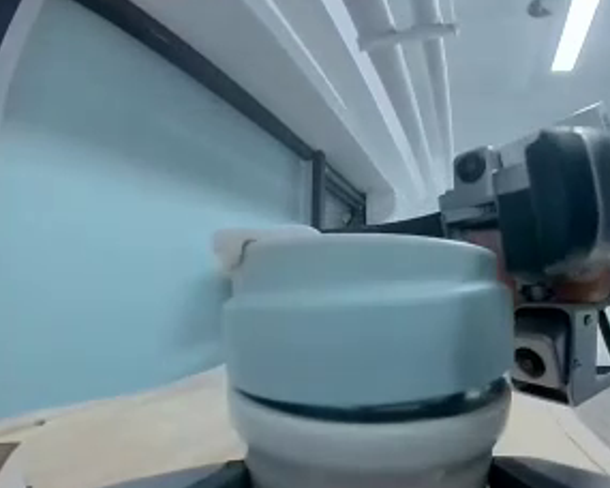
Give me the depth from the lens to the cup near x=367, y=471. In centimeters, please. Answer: 5.4
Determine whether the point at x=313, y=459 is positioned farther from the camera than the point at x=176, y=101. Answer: nope
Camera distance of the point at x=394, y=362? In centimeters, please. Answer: 5.5
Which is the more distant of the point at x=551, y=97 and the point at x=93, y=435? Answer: point at x=551, y=97
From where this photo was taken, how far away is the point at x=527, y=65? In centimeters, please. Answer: 264.8
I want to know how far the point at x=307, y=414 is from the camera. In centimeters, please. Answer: 6.1
